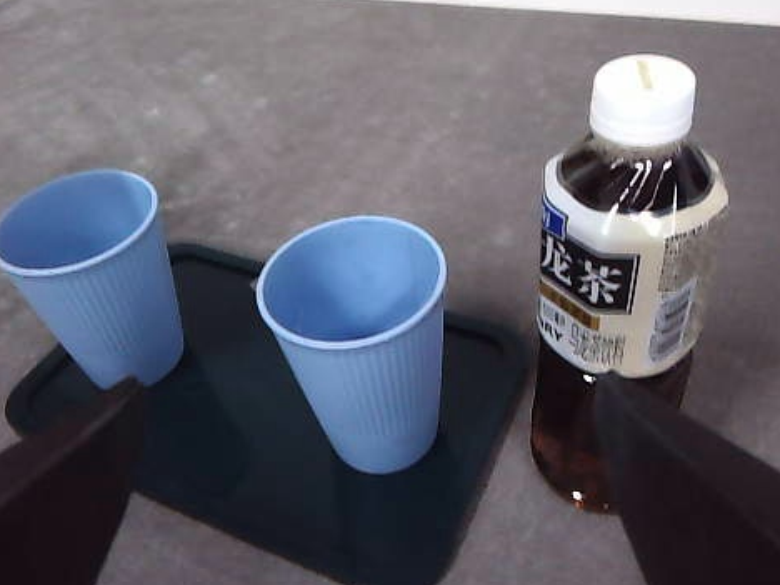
[INFO] alignment offset from the gripper's centerline to the tray seen at 240,459: 6.6 centimetres left, then 18.0 centimetres down
[INFO] gripper lateral delta to the bottle seen at 635,197: 8.3 centimetres right
[INFO] forward reach from the fingertips to the tray seen at 240,459: 20.9 centimetres
